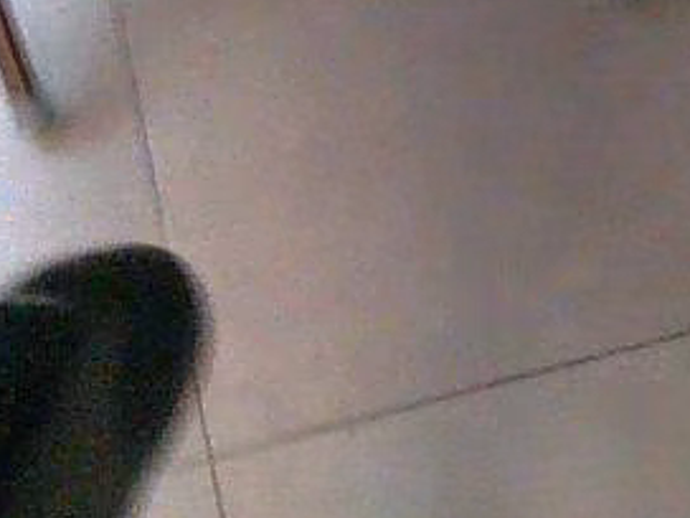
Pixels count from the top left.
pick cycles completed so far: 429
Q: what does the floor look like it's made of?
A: probably ceramic or stone tile
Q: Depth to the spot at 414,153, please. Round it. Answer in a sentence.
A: The camera depth at the spot at 414,153 is 66 cm.
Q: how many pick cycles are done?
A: 429 pick cycles are done so far.
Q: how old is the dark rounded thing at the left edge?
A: can't tell from the photo
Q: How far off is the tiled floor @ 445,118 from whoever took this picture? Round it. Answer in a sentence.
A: In camera coordinates, the tiled floor @ 445,118 has a depth of 66 cm.
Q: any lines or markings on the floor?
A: thin dark lines that cross
